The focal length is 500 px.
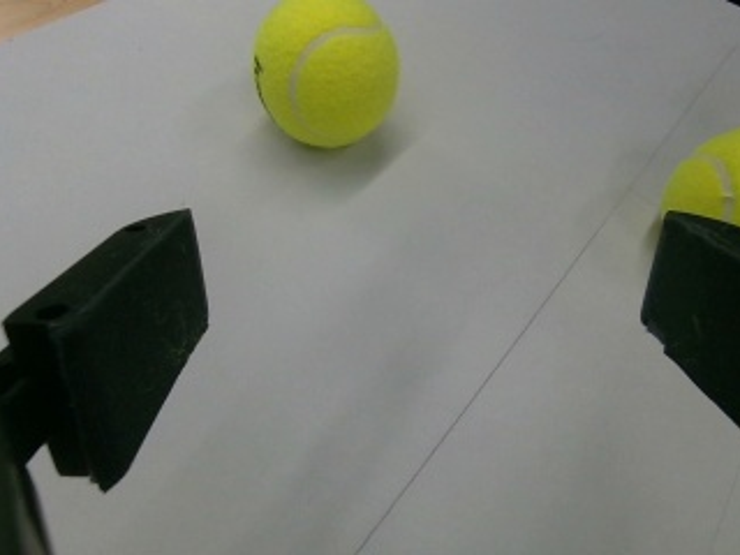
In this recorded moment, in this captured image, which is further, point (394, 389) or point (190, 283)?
point (394, 389)

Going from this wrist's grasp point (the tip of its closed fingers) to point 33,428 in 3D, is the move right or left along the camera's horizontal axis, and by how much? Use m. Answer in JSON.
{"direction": "left", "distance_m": 0.054}

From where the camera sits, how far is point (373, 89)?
21.0 centimetres

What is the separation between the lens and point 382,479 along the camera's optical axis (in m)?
0.166

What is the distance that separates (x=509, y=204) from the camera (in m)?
0.239

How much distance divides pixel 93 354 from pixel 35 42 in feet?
0.933

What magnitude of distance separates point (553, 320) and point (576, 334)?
11mm

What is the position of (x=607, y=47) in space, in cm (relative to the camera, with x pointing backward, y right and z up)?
(-32.4, 15.8, 15.3)

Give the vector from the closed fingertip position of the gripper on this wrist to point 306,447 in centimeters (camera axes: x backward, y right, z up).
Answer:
(-6.3, -3.1, -6.2)

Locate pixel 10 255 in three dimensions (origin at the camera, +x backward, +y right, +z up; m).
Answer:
(-0.200, -0.139, 0.009)

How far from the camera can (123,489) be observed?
158 mm

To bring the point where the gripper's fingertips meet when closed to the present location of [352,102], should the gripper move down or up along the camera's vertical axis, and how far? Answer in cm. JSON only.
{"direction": "up", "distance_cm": 6.8}

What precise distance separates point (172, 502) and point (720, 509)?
0.186 metres

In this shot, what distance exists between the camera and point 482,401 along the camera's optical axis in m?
0.184

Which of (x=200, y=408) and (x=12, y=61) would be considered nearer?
(x=200, y=408)

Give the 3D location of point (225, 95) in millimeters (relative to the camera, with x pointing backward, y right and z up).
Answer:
(-261, -74, 93)

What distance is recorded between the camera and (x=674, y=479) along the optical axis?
0.175 m

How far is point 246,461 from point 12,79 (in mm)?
228

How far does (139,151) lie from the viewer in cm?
23.6

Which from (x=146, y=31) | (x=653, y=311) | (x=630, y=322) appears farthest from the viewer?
(x=146, y=31)

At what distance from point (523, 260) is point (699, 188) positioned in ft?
0.247

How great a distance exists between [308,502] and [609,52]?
325 millimetres

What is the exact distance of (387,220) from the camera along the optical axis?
0.741 feet

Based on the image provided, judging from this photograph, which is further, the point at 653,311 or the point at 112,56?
the point at 112,56

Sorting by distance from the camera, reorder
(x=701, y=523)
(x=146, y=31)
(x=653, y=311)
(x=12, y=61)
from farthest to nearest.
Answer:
(x=146, y=31), (x=12, y=61), (x=701, y=523), (x=653, y=311)

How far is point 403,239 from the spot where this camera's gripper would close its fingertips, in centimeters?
11.5

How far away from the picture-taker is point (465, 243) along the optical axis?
22.3cm
